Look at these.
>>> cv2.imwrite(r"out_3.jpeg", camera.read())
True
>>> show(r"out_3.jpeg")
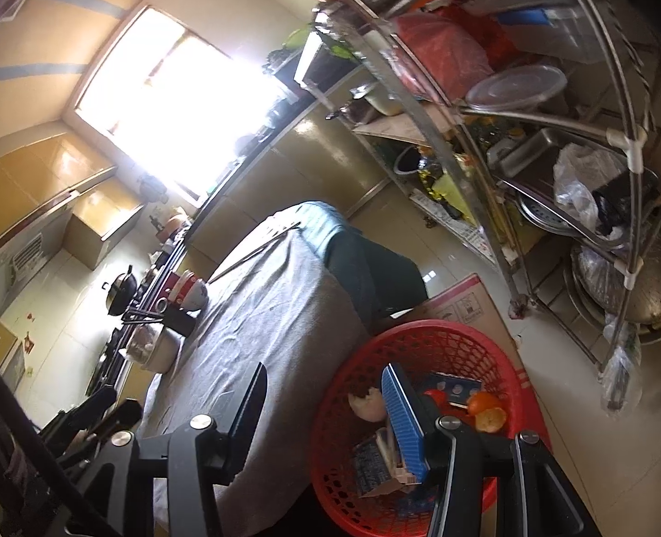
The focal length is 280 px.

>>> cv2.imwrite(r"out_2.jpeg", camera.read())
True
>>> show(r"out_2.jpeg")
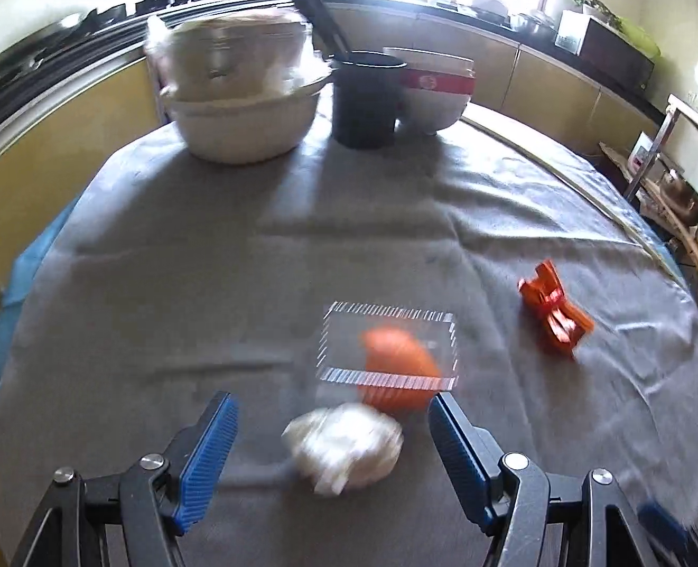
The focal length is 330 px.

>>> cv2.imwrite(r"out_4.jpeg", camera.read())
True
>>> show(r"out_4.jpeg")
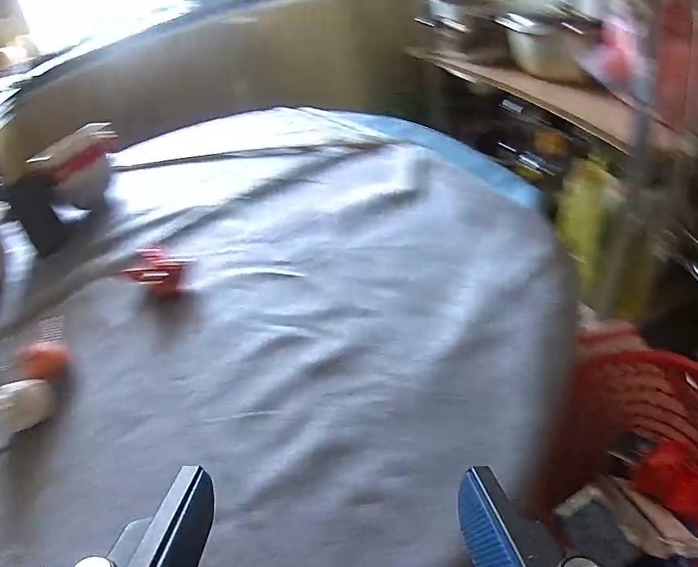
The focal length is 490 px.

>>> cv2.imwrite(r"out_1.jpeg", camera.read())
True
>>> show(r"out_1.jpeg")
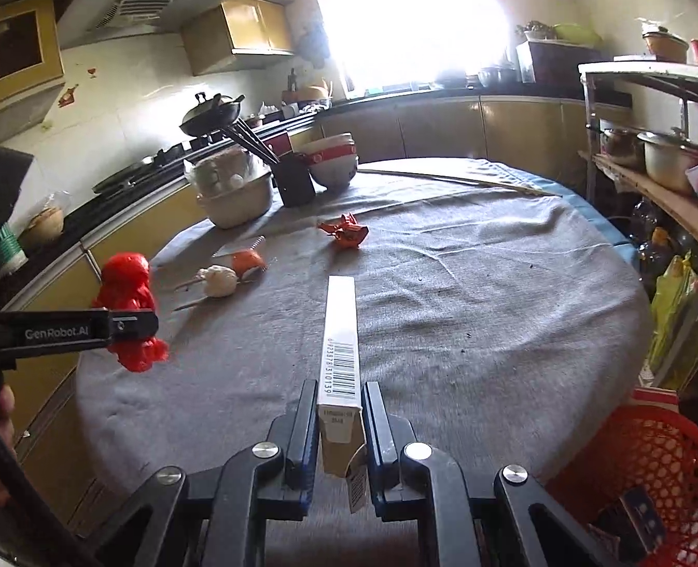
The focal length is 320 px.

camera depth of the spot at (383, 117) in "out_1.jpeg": 1504 mm
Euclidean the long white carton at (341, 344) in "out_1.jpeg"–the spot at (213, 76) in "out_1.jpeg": 2115 mm
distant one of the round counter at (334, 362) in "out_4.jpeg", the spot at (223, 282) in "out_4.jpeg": the spot at (223, 282) in "out_4.jpeg"
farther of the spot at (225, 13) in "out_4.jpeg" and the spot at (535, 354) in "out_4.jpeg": the spot at (225, 13) in "out_4.jpeg"
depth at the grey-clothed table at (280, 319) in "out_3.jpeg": 417 mm
